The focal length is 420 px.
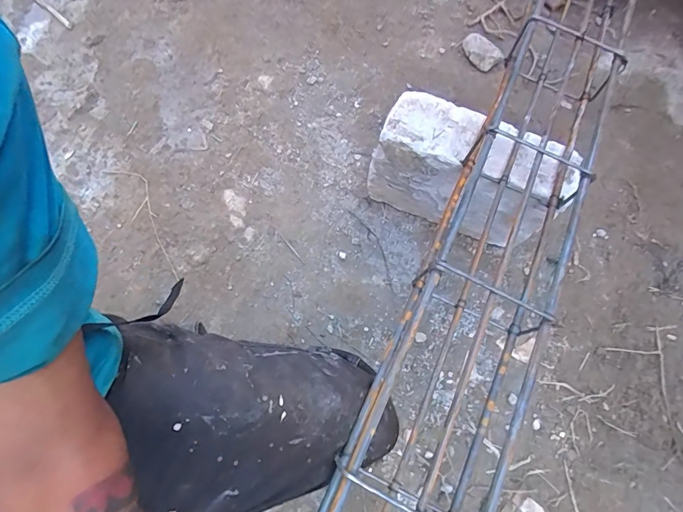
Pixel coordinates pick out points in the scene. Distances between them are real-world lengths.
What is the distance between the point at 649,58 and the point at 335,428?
3.718 feet

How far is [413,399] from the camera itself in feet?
2.220

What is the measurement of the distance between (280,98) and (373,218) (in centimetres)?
33.4

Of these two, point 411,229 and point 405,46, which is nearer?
point 411,229

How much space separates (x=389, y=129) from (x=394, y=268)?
0.825 ft

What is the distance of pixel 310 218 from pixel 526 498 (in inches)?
22.34

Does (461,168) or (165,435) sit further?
(461,168)

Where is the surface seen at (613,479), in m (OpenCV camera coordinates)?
(0.428, 0.352, 0.664)

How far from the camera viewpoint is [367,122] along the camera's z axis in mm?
878

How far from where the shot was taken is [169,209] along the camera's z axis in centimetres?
76.0

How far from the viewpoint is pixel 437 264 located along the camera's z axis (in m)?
0.448

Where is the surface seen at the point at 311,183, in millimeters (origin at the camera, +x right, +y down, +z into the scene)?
(-58, -140, 814)

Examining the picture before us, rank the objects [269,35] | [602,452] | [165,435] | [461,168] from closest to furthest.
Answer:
[165,435], [461,168], [602,452], [269,35]

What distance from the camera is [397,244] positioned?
77.8cm

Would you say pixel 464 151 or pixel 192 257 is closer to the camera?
pixel 464 151

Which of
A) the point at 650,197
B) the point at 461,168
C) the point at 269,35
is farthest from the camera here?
the point at 269,35

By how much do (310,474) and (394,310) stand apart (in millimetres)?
342

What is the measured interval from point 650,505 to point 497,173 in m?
0.567

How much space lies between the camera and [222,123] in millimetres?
860

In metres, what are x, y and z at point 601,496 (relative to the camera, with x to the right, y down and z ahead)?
(0.403, 0.373, 0.654)

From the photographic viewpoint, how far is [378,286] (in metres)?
0.741

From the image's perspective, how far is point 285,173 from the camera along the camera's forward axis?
0.823m

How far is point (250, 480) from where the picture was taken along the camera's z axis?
1.326 feet
